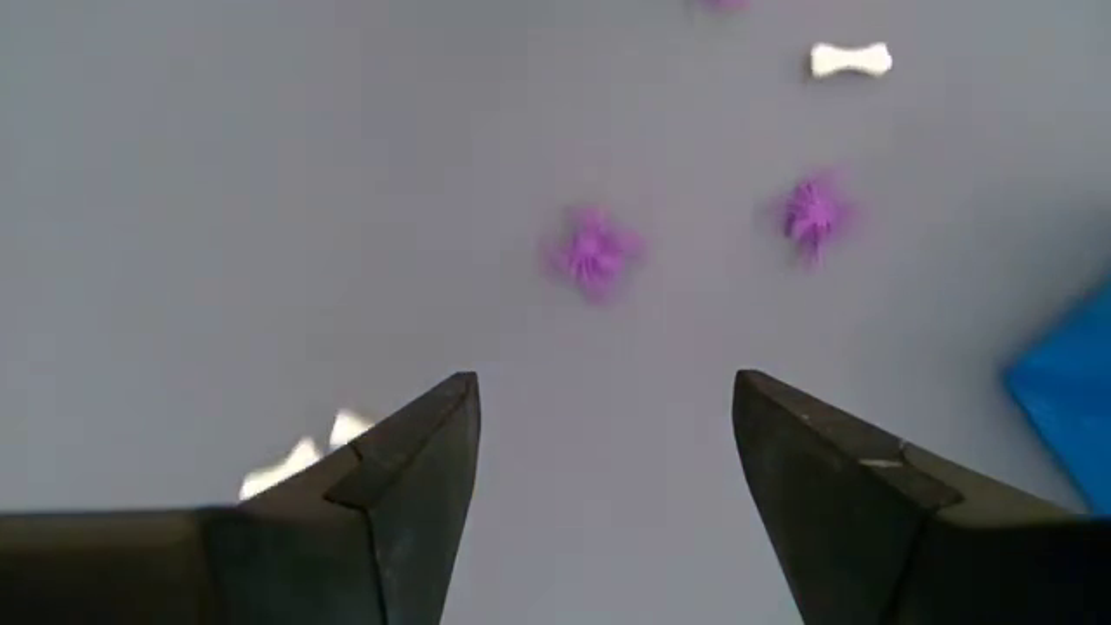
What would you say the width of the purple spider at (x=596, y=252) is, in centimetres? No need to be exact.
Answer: 2 centimetres
